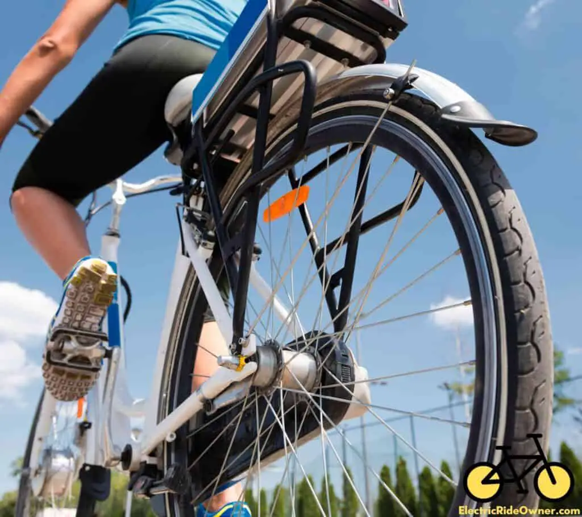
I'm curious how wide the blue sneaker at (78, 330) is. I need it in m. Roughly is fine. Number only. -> 0.1
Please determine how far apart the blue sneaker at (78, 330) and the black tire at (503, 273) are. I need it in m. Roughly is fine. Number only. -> 1.0
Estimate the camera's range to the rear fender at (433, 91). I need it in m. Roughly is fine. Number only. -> 1.1
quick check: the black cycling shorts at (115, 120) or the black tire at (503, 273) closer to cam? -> black tire
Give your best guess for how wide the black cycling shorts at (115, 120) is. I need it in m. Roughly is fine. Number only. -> 0.4
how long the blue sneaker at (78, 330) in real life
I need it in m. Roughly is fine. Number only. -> 0.3
